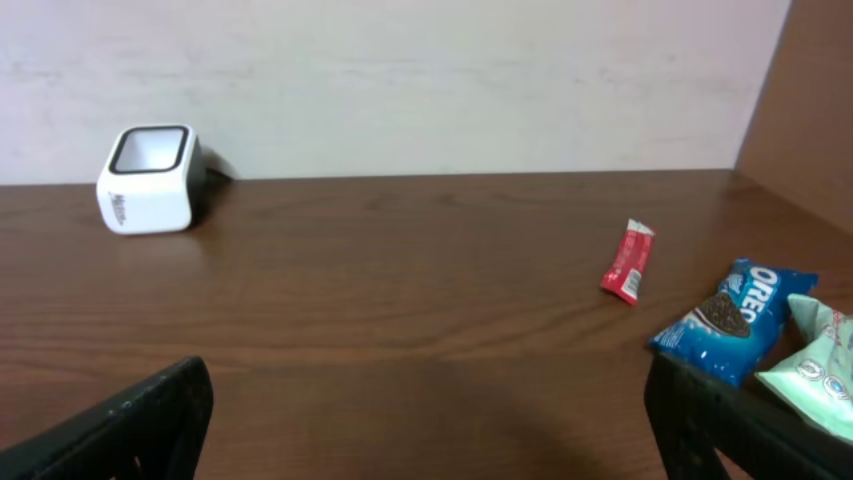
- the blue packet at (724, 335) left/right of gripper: Right
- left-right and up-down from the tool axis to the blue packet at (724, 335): 220 mm to the right; 124 mm down
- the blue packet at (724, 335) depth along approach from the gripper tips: 186 mm
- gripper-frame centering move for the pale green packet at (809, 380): 246 mm to the right; 125 mm down
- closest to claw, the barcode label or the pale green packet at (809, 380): The pale green packet
